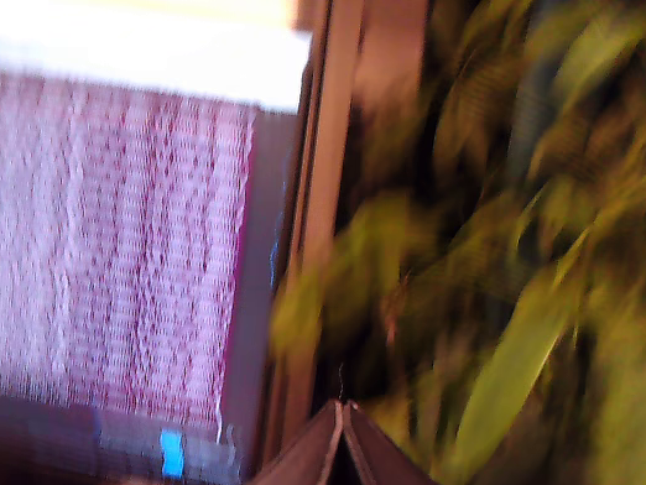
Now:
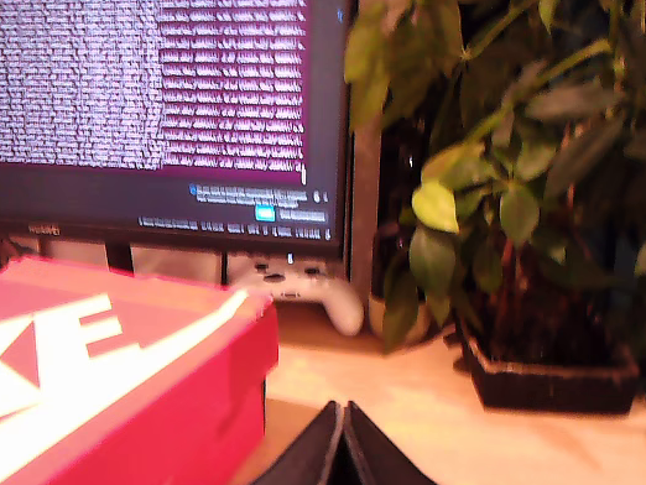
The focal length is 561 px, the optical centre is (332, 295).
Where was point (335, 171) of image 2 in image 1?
[253, 438]
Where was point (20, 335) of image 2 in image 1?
out of view
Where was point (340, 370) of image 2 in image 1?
out of view
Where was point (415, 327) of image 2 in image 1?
out of view
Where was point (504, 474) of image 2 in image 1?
out of view
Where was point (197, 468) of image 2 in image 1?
out of view
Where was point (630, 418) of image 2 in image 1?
out of view
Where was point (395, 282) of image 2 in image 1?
out of view
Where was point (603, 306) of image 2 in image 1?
out of view
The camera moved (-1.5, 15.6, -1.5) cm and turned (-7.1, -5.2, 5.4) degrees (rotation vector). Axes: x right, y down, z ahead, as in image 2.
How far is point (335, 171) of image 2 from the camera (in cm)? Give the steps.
In image 1: (253, 438)
Lens distortion: small
Corrected for the turn = (253, 438) rotated by (7.1, 5.2, -5.4) degrees = (316, 369)
Disparity in y = 369 - 171 = 198 px
Pixels from centre = 369 - 295 = 74 px
Depth = (focal length * move down - pixels from centre * move ahead) / disparity = (561 * 15.6 - 74 * (-1.5)) / 198 = (8751.6 - (-111)) / 198 = 8862.6 / 198 = 44.8 cm
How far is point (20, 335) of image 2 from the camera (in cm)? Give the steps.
In image 1: out of view, so can't triangulate
Estimated depth ~ 32.3 cm
